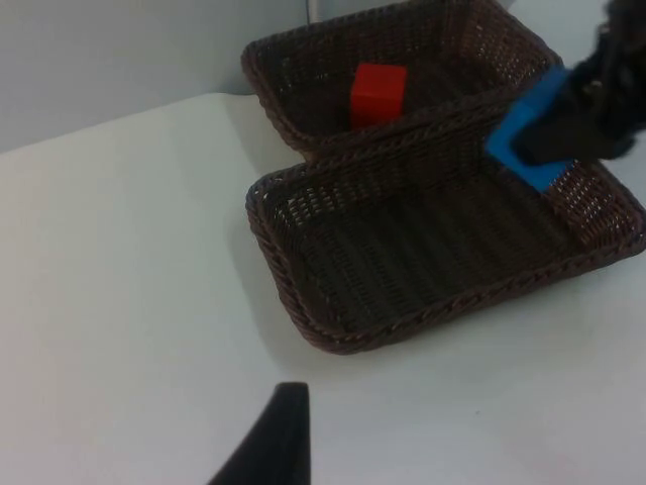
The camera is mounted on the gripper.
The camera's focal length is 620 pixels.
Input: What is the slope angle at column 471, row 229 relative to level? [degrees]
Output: about 0 deg
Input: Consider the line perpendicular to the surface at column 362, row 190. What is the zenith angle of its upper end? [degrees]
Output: about 72 deg
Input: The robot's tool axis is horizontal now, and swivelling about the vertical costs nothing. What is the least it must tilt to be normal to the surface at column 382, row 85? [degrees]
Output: about 88 deg
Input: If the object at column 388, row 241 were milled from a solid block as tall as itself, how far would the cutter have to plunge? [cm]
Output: about 5.2 cm
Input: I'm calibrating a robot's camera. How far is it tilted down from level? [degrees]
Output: about 49 deg
